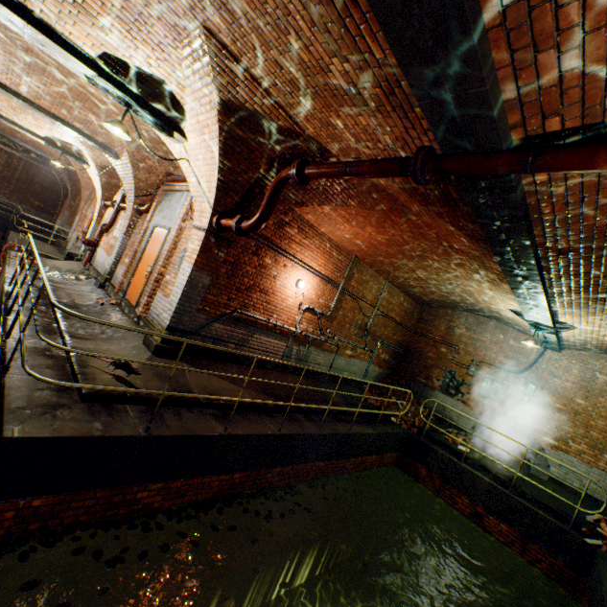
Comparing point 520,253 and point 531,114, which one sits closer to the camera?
point 531,114

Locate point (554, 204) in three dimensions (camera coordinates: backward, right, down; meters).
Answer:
(-3.45, 2.83, -1.11)

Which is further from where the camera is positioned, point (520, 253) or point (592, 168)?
point (520, 253)

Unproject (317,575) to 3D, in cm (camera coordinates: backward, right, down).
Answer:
(-843, 40, 748)

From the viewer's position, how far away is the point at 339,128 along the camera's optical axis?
4149 mm

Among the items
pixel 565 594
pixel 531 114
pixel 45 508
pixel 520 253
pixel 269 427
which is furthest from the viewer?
pixel 565 594

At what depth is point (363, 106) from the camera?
3.42m

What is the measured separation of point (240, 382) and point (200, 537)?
2816 mm

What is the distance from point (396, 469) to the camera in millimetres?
9806

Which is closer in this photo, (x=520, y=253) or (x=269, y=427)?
(x=520, y=253)

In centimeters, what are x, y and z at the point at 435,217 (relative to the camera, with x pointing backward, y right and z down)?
(-524, 226, -147)

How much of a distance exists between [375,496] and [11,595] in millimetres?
8920

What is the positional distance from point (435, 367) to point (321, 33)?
39.1 feet

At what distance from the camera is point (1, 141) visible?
17502mm

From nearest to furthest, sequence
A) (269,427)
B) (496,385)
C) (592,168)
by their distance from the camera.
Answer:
(592,168) → (269,427) → (496,385)

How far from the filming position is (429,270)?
886 centimetres

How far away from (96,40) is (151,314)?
486cm

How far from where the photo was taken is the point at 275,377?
26.6 feet

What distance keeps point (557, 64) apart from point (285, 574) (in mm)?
9949

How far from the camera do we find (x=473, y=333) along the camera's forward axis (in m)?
11.8

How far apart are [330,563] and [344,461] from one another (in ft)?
11.9

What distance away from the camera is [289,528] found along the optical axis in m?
6.94

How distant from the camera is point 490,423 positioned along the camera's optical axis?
1042 cm
